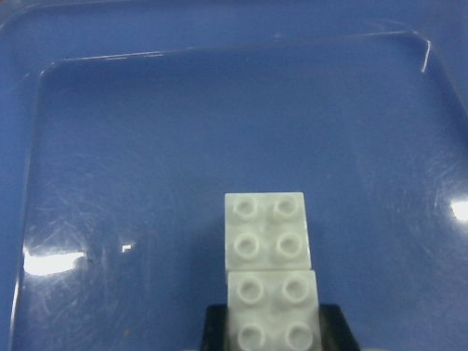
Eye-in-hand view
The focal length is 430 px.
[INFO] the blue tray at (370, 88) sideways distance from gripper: 5.7 cm right.
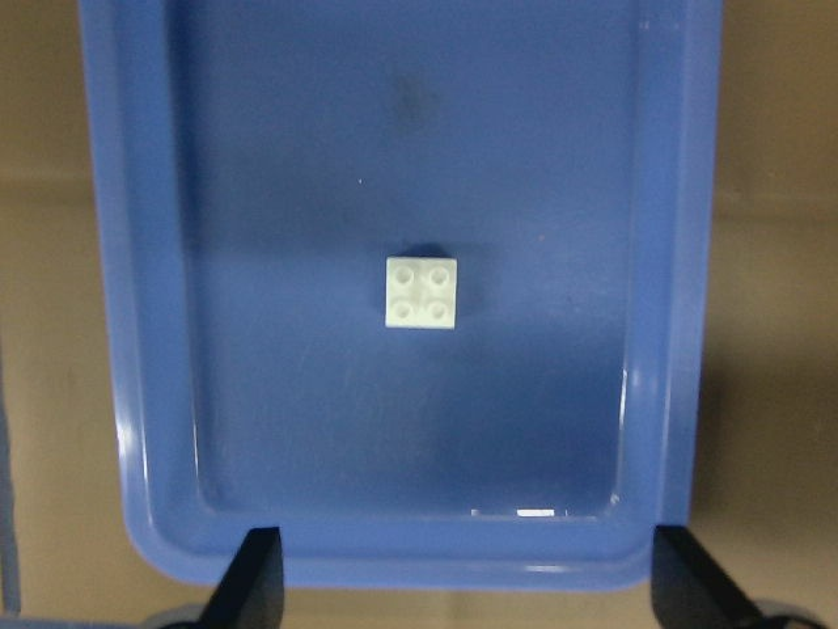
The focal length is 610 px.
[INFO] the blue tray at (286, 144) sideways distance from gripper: 7.9 cm left.
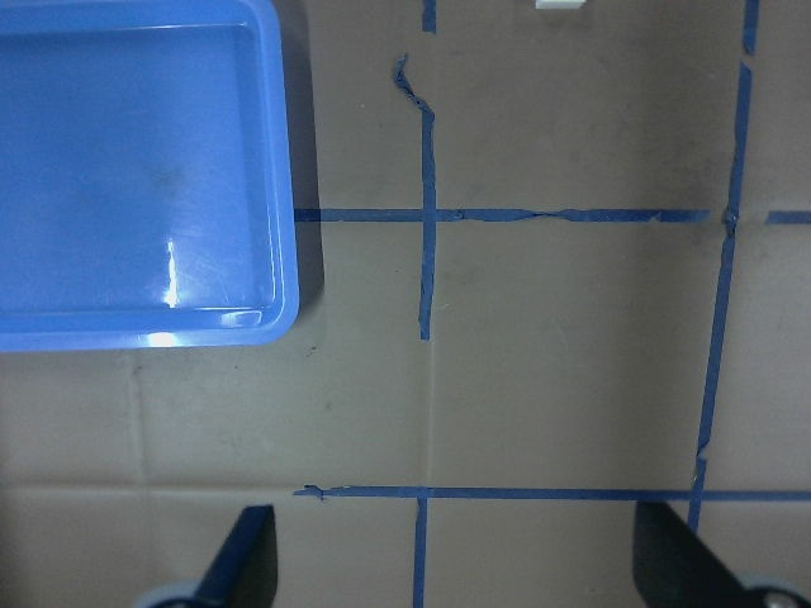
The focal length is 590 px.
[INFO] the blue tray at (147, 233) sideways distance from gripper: 22.1 cm left.
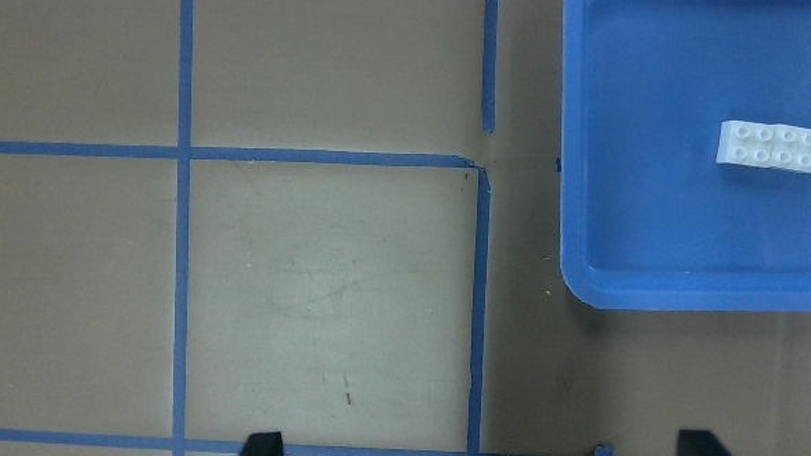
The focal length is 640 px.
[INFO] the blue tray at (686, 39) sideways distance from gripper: 18.1 cm right.
